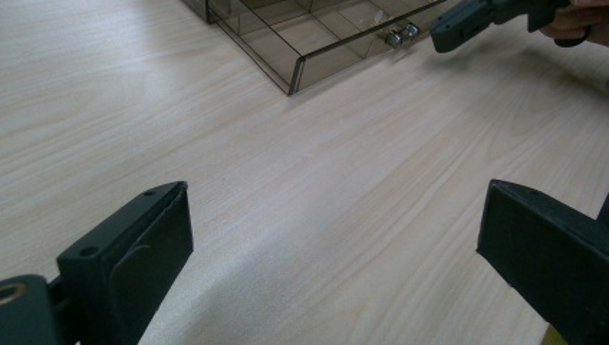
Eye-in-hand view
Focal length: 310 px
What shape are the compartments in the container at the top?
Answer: They look rectangular.
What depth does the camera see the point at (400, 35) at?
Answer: Approximately 25cm.
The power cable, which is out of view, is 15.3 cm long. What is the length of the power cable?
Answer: 15.3 cm
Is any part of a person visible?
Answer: Yes, part of a hand can be seen at the upper right.
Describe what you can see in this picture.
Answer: A pale wood-grain surface fills most of the view, with two dark gripper fingers at the lower left and lower right. At the top is a see-through, brownish container split into compartments. Near the upper right corner there is another dark device, with part of a hand beside it.
